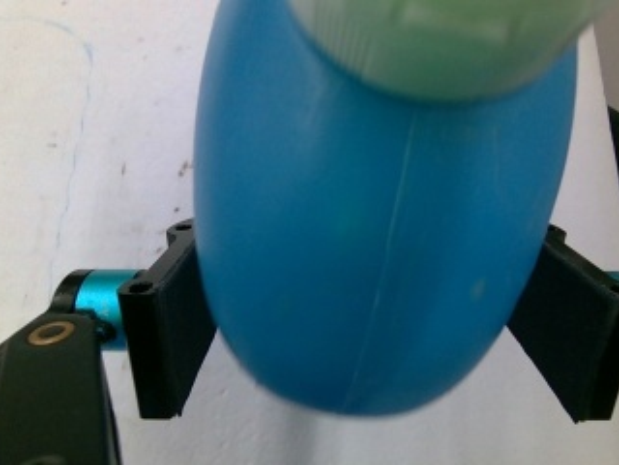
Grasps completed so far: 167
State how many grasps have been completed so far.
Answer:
So far, 167 grasps have been completed.
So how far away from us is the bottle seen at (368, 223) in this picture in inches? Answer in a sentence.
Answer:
In this image, the depth of the bottle seen at (368, 223) is roughly 2.6 inches.
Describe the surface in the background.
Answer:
White, with small dark marks
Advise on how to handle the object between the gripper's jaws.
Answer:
Grip its sides gently and evenly
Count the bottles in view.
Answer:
There is one bottle.
